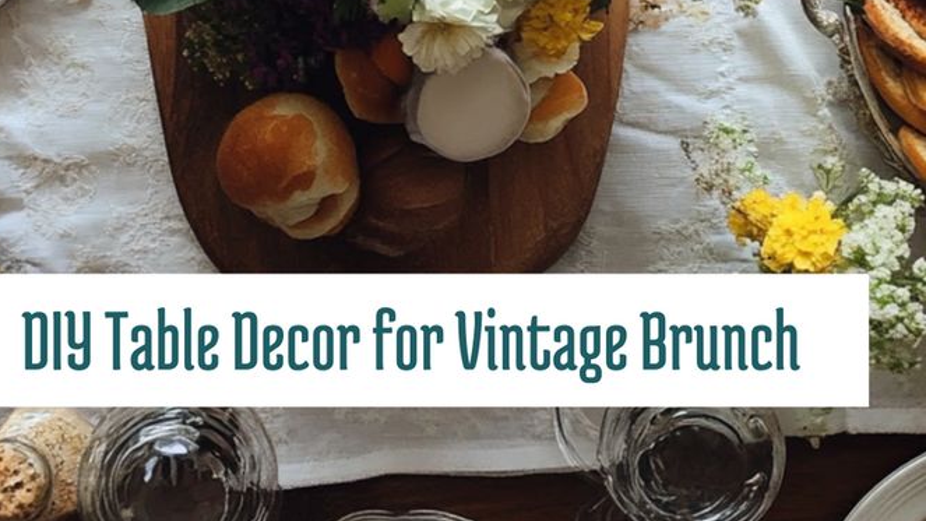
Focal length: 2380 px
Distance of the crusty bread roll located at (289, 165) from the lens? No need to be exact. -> 4 feet
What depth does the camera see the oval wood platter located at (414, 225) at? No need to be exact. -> 4 feet
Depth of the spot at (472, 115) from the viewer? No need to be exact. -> 4 feet
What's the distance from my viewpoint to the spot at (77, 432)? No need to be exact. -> 4 feet
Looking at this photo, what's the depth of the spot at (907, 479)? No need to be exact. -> 5 feet
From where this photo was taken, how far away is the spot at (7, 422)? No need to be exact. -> 4 feet
